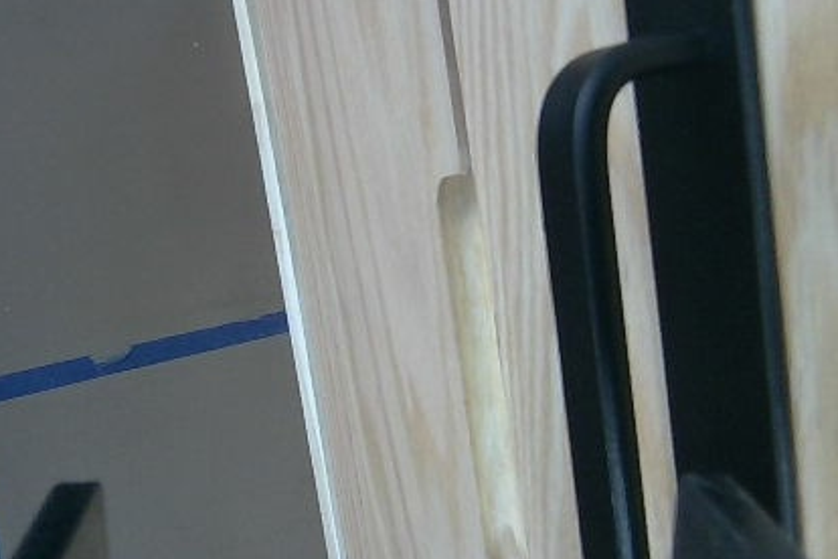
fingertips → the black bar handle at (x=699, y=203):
3.3 in
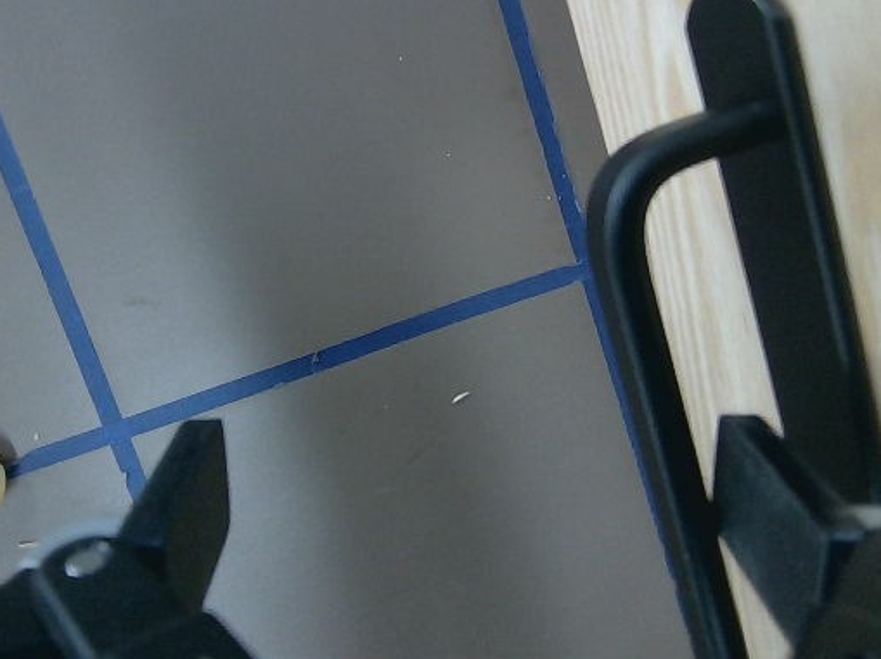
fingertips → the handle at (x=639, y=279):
1.8 in
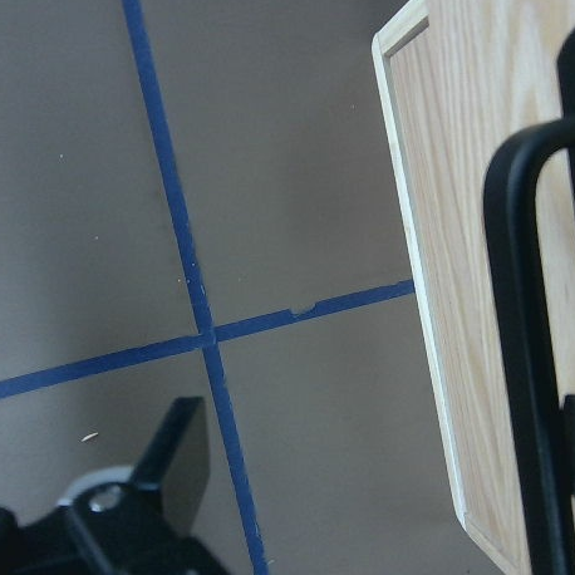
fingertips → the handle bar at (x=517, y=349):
1.7 in
